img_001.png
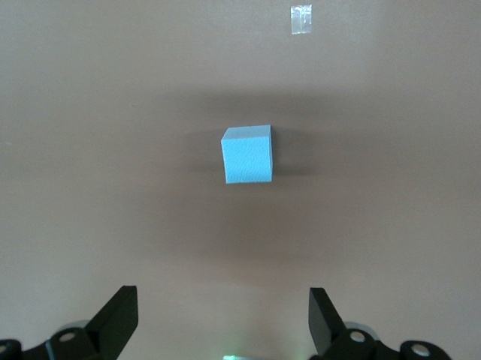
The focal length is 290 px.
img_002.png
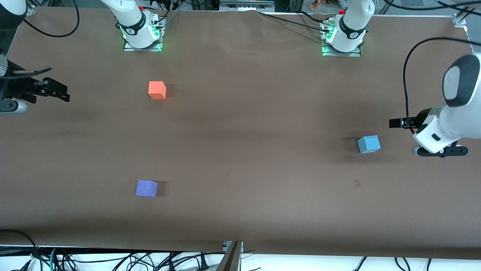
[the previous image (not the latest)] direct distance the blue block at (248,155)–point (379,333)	45 centimeters
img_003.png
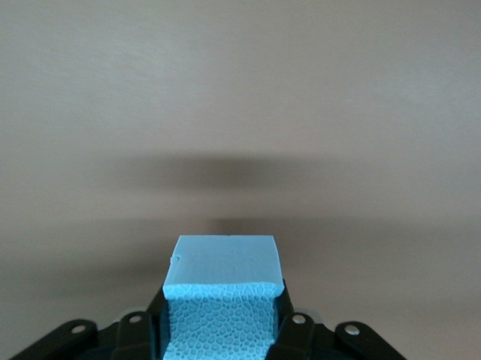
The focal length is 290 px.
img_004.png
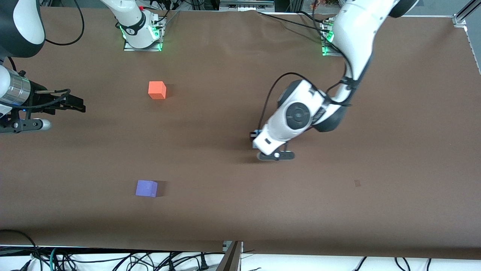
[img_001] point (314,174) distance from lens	43 centimeters
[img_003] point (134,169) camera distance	25 centimeters
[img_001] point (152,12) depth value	36 centimeters
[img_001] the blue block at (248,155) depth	36 centimeters
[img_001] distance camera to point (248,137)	36 centimeters
